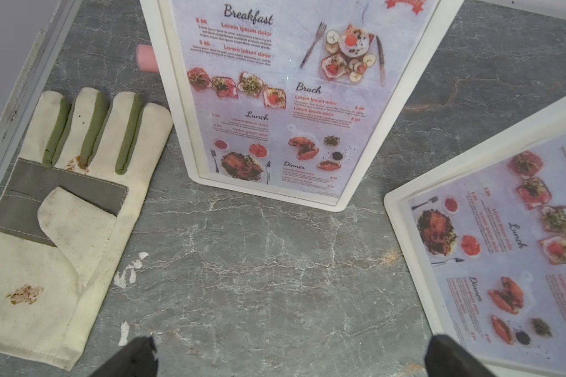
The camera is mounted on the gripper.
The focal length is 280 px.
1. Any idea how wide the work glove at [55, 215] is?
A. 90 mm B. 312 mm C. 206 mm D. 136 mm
D
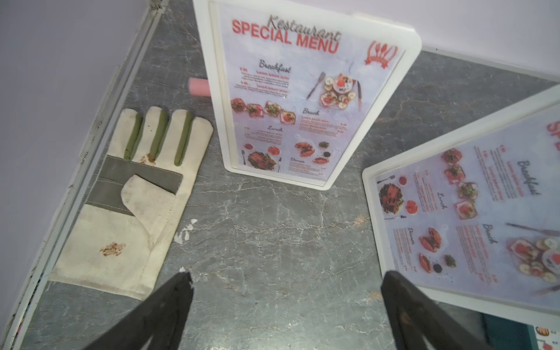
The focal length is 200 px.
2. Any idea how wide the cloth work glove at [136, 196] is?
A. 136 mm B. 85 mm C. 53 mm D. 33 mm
A
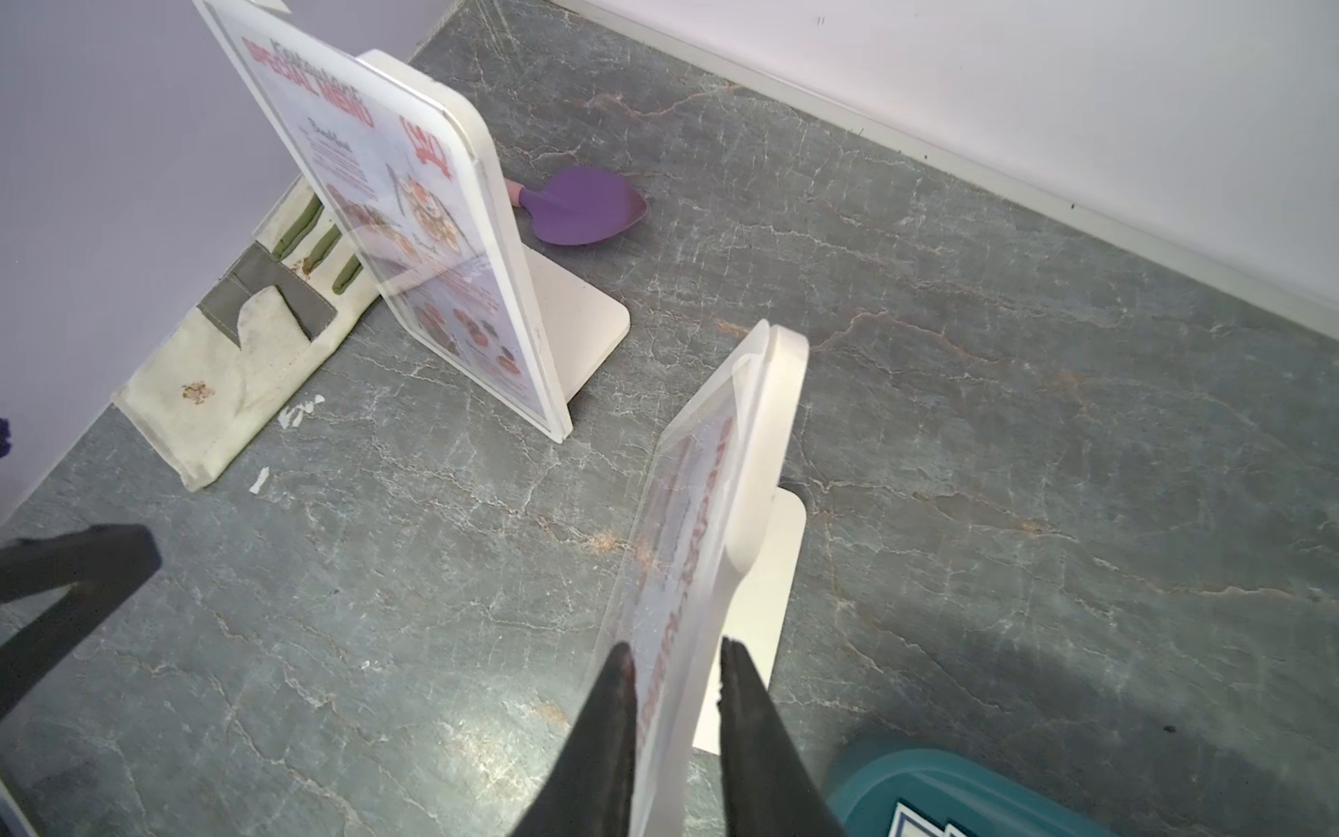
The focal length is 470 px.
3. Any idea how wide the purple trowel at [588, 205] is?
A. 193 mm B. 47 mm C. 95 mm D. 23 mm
C
